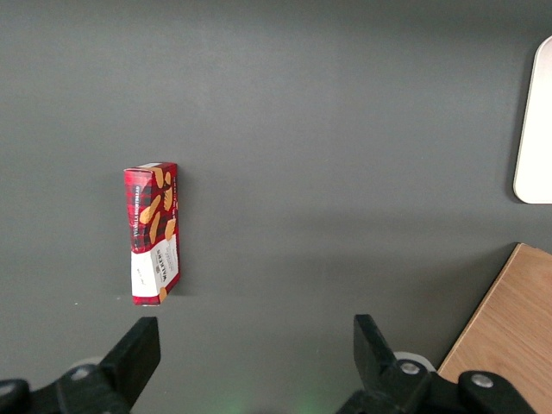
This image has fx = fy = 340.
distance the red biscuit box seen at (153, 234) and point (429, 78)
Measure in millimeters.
481 mm
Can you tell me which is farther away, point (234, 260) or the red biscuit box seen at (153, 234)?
point (234, 260)
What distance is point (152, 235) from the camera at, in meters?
0.488 m
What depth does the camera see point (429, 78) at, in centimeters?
51.3 cm
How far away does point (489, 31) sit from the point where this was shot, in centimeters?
50.0 cm
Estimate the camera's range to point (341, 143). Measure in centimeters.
53.5 cm
